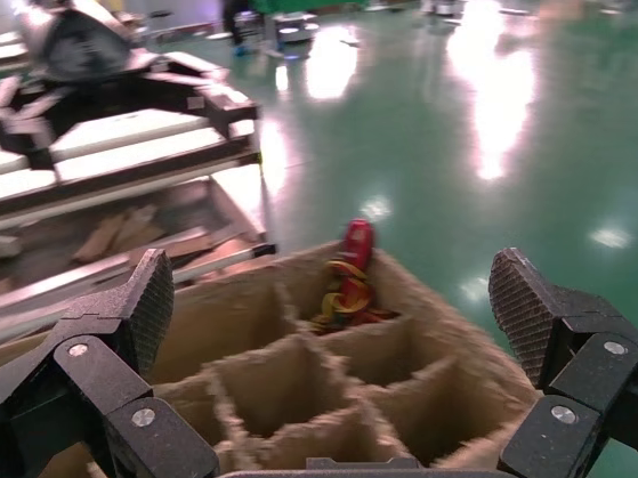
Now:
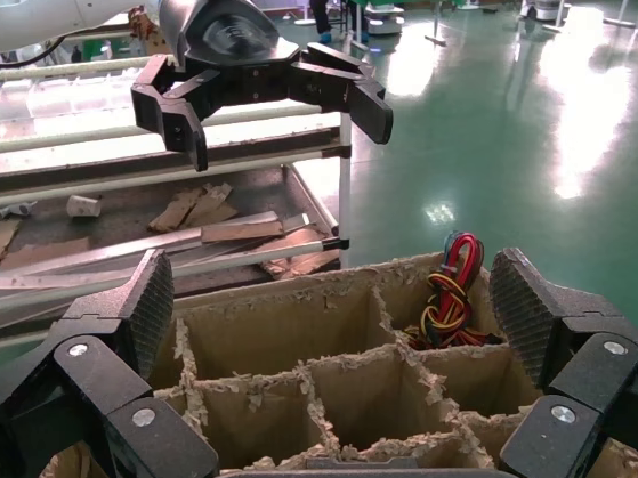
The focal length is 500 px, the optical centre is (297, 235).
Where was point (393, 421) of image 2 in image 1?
[307, 408]
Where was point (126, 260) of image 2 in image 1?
[50, 296]
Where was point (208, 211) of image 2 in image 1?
[134, 235]
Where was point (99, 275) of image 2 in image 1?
[23, 315]
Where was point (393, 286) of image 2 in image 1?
[295, 279]
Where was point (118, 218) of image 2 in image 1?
[38, 254]
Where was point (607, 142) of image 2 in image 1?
[520, 122]
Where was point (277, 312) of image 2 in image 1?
[183, 319]
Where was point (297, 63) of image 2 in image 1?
[148, 73]
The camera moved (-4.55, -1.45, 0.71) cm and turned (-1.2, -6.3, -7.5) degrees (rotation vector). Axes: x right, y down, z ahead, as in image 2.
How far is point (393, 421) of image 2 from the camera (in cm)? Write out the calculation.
Same point in image 1: (307, 408)
Lens distortion: small
With the camera's turn undone = (307, 408) rotated by (1.2, 6.3, 7.5) degrees = (340, 401)
Shift in x = 340 - 393 = -53 px
Pixels from centre = 340 - 297 = 43 px
Depth = (focal length * move right - pixels from centre * move ahead) / shift = (500 * (-4.55) - 43 * 0.71) / (-53) = (-2275 - 30.53) / (-53) = -2305.53 / (-53) = 43.5 cm
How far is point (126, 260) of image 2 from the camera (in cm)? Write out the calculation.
Same point in image 1: (50, 296)
Lens distortion: small
With the camera's turn undone = (50, 296) rotated by (1.2, 6.3, 7.5) degrees = (111, 255)
Shift in x = 111 - 126 = -15 px
Pixels from centre = 111 - 297 = -186 px
Depth = (focal length * move right - pixels from centre * move ahead) / shift = (500 * (-4.55) - (-186) * 0.71) / (-15) = (-2275 - (-132.06)) / (-15) = -2142.94 / (-15) = 142.9 cm
